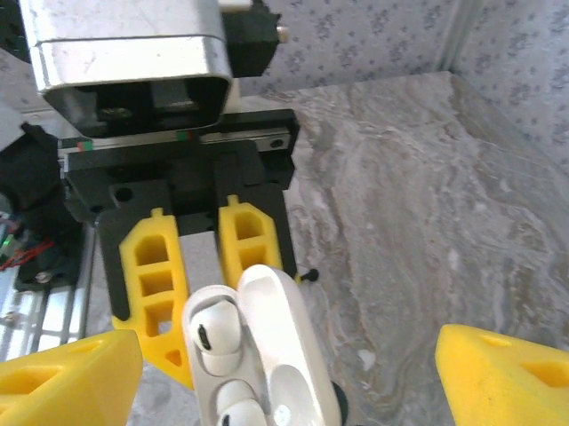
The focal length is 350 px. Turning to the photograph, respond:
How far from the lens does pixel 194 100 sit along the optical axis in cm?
9.5

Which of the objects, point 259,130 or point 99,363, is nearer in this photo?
point 99,363

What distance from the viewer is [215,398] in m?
0.107

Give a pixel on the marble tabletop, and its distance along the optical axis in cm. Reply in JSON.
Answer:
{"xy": [427, 222], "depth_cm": 48.1}

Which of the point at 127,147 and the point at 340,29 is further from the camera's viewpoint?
the point at 340,29

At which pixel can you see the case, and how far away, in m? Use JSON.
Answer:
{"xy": [279, 337], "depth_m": 0.100}

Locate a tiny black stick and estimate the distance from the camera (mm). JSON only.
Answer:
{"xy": [308, 276], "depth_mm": 419}

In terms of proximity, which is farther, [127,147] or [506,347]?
[127,147]

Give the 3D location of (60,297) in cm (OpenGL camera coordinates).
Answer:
(-26.8, -10.1, -40.9)

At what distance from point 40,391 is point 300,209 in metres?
0.440

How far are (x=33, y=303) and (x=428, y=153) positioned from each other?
596mm

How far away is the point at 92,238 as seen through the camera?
18.22 inches

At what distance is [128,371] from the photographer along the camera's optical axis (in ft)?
0.287

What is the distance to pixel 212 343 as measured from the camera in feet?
0.351

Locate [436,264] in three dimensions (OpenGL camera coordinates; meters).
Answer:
(0.191, -0.066, -0.437)

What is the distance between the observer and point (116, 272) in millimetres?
118

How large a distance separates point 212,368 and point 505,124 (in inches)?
27.67

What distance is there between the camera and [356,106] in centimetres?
65.7

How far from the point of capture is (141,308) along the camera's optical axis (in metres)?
0.114

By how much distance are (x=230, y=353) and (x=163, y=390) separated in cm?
29.1
